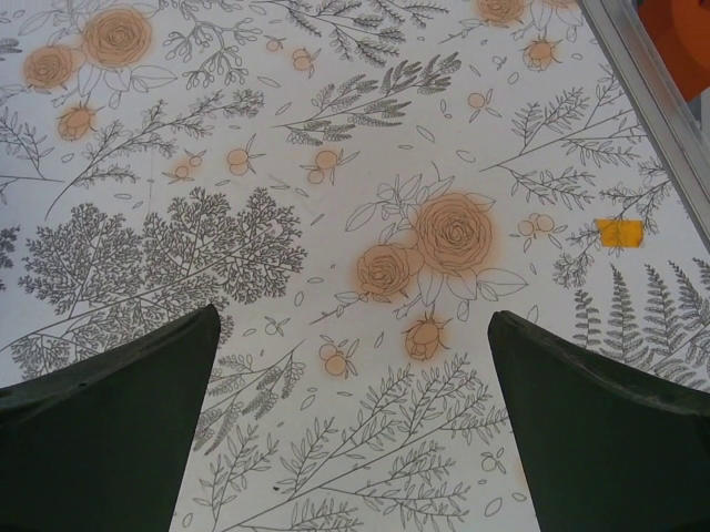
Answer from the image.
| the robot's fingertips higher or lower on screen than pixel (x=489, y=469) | higher |
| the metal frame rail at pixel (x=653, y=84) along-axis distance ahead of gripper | 0.154m |
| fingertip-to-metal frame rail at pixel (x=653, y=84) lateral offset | 0.169m right |
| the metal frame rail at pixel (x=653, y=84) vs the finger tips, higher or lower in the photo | higher |
